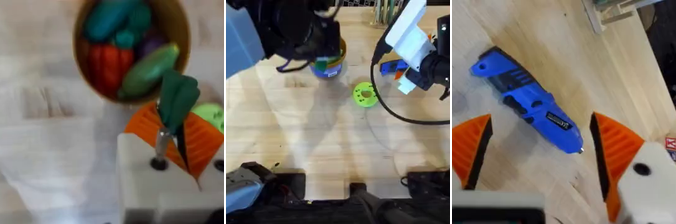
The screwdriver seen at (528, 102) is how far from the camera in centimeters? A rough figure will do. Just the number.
28
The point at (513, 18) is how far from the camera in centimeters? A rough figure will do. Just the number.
30
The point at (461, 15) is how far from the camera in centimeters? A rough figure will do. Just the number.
25
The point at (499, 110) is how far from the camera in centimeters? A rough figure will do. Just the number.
30
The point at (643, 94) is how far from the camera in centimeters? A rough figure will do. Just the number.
54
